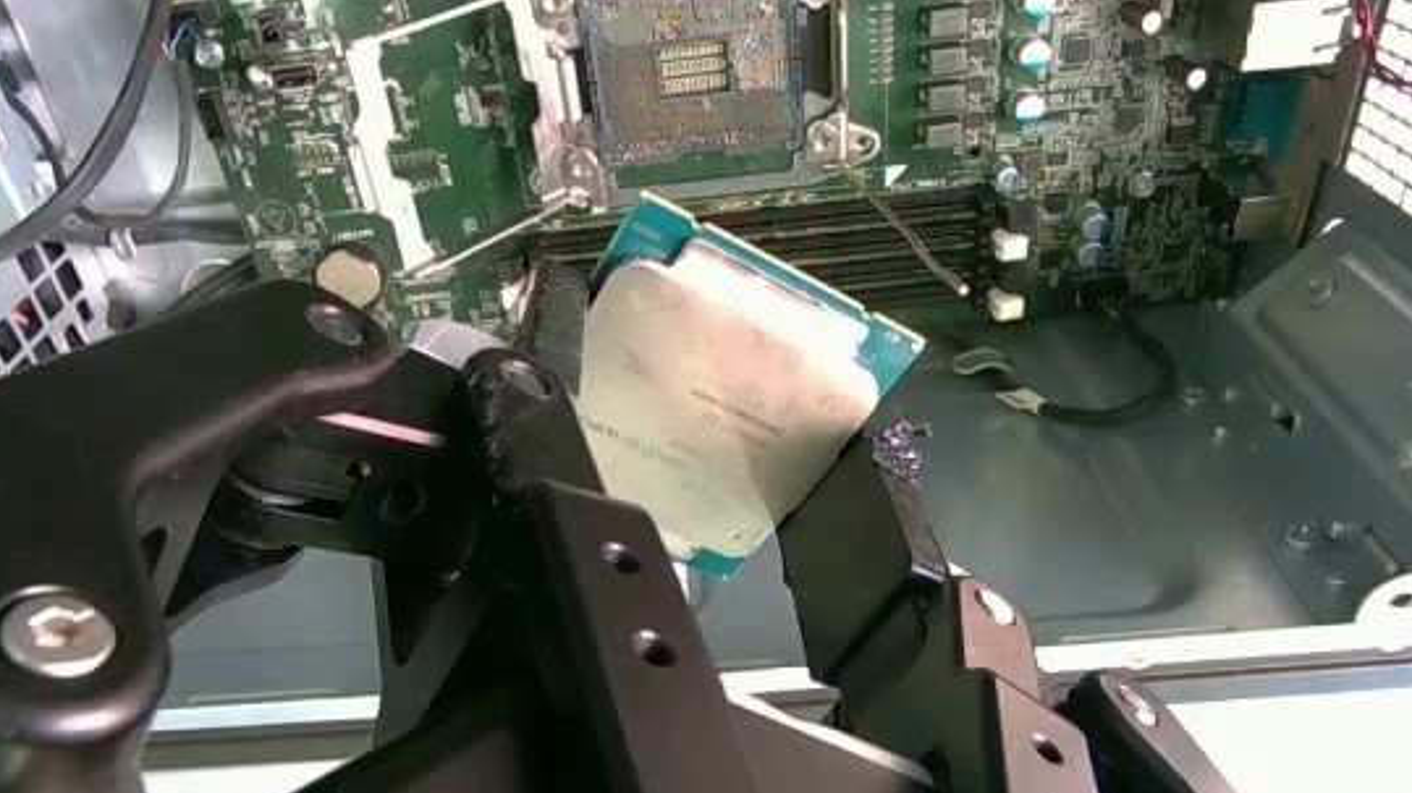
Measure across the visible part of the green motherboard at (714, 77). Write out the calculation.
True size ≈ 30.3 cm
Endpoints: (200, 77), (1303, 77)
Apparent size = 1303 - 200 = 1103 px
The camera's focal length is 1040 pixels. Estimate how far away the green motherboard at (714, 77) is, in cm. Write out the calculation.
Distance = focal length * true size / apparent size = 1040 * 30.3 / 1103 = 28.6 cm
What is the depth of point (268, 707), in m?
0.227
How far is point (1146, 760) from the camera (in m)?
0.099
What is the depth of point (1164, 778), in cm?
9.7
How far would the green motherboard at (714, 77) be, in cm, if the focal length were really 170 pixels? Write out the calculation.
Distance = focal length * true size / apparent size = 170 * 30.3 / 1103 = 4.7 cm
